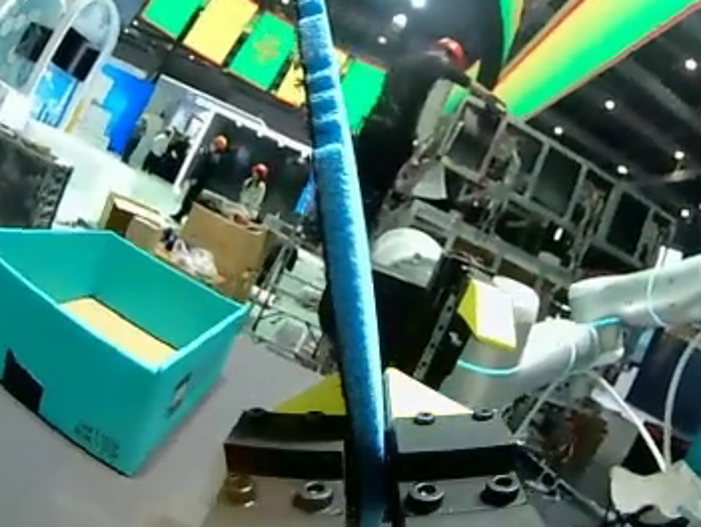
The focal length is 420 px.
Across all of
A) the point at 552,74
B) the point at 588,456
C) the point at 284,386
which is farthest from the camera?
the point at 552,74

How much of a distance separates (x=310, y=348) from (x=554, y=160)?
2.525 meters

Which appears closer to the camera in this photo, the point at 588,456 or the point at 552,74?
the point at 588,456

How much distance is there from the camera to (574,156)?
2284mm

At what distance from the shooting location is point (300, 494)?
70 mm

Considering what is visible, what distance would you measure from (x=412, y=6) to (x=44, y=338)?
21.049ft

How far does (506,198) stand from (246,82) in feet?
17.759

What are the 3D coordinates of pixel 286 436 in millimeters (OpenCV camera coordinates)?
(-14, 36, 82)

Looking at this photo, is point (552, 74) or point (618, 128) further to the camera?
point (618, 128)

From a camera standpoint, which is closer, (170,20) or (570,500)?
(570,500)

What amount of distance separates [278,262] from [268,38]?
423.6cm

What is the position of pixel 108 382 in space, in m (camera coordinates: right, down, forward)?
(-0.234, 0.119, 0.350)

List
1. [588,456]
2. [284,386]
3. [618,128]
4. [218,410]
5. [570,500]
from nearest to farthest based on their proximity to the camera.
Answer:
[218,410] < [284,386] < [570,500] < [588,456] < [618,128]

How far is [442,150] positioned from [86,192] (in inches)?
159.68

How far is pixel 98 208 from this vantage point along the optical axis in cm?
421.4

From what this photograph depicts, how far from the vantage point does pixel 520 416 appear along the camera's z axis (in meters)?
2.541

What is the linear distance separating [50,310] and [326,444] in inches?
15.56

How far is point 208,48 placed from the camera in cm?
602.9

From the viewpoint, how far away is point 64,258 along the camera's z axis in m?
0.569

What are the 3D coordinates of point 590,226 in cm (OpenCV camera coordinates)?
(147.0, -20.2, 230.2)

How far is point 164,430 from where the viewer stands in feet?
1.459

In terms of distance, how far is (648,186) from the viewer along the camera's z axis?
6.015 m

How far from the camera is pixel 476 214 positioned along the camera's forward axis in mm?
2682
